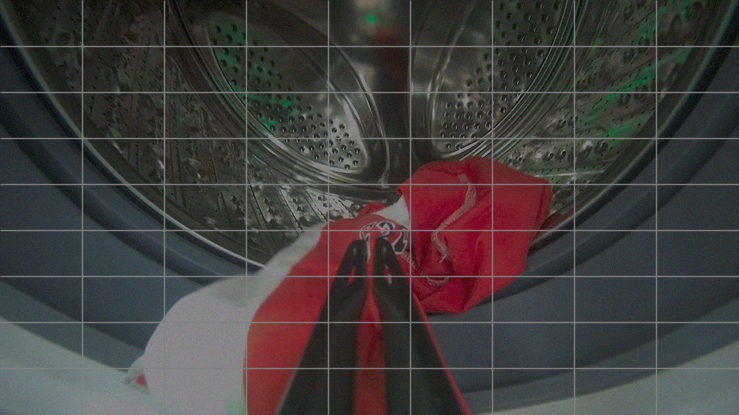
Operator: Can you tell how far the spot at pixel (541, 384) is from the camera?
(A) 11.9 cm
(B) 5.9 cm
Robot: A
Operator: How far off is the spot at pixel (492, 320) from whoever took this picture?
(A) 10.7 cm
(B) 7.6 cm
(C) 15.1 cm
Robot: C
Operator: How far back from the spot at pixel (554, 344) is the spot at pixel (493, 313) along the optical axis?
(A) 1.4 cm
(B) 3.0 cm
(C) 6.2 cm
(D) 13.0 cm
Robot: B
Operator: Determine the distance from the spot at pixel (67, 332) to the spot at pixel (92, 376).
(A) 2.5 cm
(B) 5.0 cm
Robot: A
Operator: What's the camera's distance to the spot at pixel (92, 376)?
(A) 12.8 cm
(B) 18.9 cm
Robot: A
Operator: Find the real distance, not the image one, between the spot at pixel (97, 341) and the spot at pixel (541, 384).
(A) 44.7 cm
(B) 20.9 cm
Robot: B
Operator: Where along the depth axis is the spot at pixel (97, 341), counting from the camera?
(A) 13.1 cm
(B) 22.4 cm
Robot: A
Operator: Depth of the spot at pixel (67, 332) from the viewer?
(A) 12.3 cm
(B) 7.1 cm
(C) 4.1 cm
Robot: A
